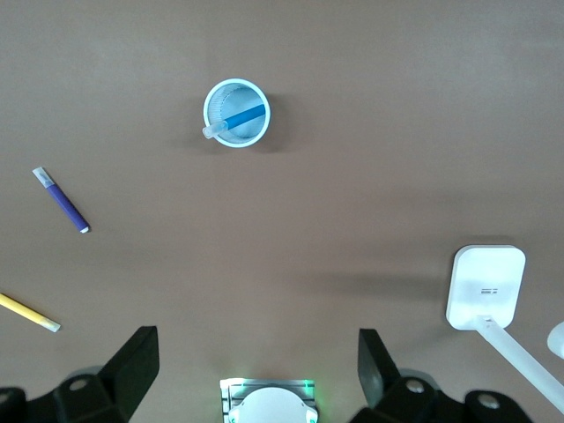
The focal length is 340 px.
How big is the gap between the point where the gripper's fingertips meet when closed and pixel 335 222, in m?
0.452

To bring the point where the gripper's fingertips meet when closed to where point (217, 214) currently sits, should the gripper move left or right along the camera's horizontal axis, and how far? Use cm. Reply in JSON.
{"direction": "left", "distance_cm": 10.7}

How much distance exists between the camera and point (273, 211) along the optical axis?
60.0 cm

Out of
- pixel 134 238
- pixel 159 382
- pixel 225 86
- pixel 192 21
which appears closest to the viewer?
pixel 225 86

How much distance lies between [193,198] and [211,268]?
0.135m

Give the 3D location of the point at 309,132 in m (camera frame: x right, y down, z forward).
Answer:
(0.042, -0.131, 0.558)

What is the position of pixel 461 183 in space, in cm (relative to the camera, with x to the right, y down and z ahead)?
(30.1, -5.0, 57.6)

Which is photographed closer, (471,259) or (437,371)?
(471,259)

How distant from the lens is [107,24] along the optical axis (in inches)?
20.43

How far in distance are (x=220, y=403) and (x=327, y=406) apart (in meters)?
0.229

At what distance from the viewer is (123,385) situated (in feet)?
0.384

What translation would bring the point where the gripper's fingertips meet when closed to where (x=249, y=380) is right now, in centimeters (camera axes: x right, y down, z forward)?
(-6.1, 29.0, 54.4)

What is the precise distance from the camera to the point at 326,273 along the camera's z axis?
632 millimetres

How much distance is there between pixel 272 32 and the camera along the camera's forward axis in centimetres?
51.6

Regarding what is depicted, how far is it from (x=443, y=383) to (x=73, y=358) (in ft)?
2.527

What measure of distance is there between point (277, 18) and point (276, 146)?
191mm

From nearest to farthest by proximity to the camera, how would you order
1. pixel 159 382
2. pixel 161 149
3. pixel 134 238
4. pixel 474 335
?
pixel 161 149, pixel 134 238, pixel 474 335, pixel 159 382

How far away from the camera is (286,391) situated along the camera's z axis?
691 mm

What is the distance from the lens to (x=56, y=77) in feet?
1.783

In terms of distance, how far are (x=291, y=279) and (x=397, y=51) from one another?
423 millimetres

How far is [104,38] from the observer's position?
1.722 ft

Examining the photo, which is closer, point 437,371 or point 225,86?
point 225,86

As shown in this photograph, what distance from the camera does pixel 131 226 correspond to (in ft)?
2.015

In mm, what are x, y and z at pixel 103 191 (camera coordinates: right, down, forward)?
(-318, -37, 597)

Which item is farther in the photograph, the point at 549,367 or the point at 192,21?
the point at 549,367

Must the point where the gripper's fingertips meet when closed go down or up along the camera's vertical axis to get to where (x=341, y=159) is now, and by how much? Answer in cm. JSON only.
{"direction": "up", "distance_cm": 15.0}

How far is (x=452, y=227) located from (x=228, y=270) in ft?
1.346
